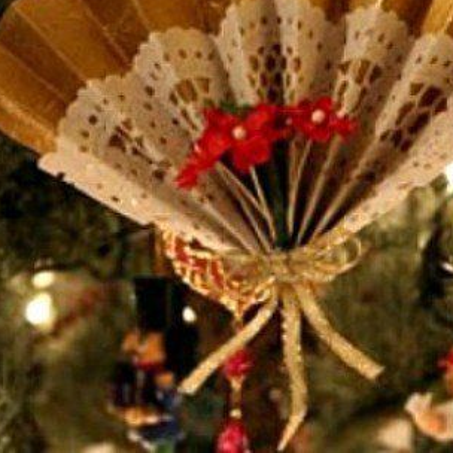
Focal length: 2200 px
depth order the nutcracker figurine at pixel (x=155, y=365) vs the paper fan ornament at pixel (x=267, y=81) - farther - the nutcracker figurine
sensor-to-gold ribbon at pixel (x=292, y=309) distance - 21.4 inches
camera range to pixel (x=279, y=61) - 21.0 inches
